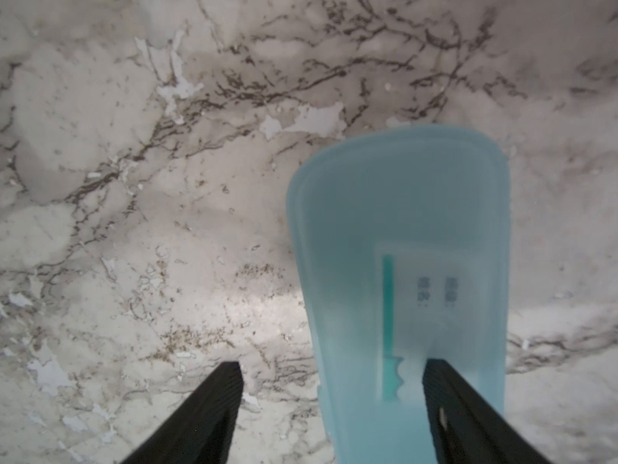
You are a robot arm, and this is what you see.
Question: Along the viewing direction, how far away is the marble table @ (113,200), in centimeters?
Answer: 12.1 cm.

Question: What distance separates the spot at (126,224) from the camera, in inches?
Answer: 4.9 in.

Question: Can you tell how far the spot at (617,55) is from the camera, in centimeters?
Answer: 7.6 cm.

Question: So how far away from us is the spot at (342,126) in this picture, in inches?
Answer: 3.8 in.

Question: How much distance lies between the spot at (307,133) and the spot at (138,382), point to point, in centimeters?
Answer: 15.8 cm.

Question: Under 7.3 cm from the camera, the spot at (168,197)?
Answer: No.

